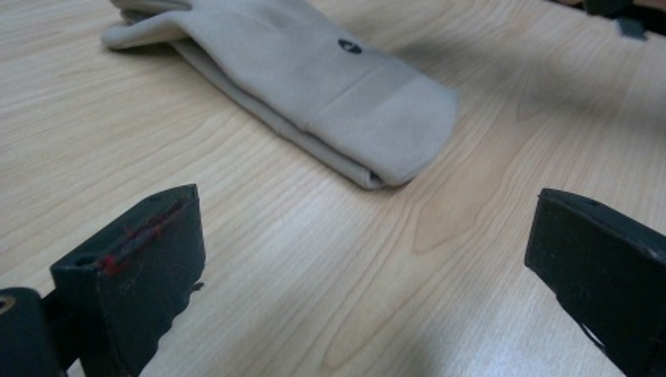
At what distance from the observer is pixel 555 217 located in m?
0.080

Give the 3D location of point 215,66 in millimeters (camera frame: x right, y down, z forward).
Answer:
(-71, -74, 207)

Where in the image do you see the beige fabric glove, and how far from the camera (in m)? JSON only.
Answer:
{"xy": [338, 87], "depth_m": 0.180}

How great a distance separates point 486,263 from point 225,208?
0.373 ft

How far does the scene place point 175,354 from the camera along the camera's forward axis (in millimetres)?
110

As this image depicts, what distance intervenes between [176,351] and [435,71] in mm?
228

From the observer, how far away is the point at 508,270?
0.459 ft

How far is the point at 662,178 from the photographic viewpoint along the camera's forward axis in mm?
185

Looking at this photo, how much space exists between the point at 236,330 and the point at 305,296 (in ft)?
0.087

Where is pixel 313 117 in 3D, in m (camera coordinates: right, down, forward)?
(-0.010, -0.036, 0.172)

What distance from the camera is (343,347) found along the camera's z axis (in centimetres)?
11.5

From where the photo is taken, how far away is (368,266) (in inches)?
5.39

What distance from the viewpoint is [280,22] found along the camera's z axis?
0.201 meters

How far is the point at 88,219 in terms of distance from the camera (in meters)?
0.141

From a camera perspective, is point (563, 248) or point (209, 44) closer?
point (563, 248)

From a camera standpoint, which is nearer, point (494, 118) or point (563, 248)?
point (563, 248)

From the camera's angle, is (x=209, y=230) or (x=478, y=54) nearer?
(x=209, y=230)

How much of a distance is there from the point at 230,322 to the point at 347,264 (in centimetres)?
4.8
